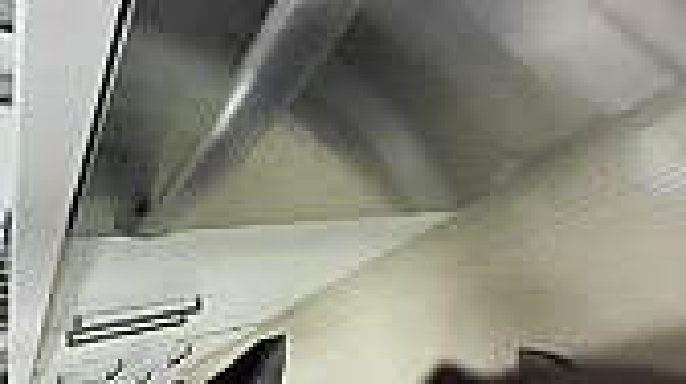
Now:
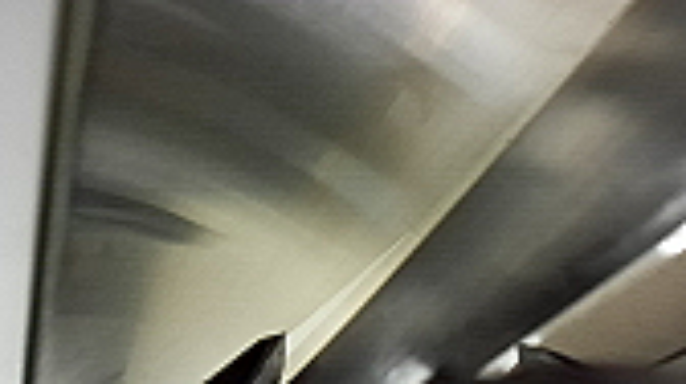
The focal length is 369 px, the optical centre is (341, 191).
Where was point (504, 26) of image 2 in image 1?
out of view
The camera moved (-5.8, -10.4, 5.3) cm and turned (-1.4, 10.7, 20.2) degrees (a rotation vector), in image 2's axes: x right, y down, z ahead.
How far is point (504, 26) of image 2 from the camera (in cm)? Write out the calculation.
Same point in image 1: out of view, so can't triangulate
Depth by eye ~ 20.0 cm
